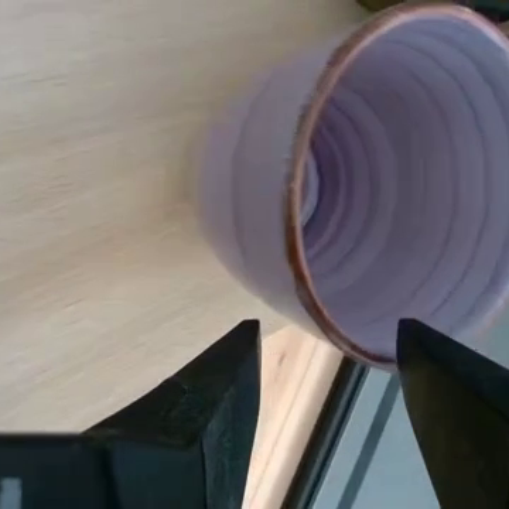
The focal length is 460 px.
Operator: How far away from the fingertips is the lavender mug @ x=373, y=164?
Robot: 7.9 cm
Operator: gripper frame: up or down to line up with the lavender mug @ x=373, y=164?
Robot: up
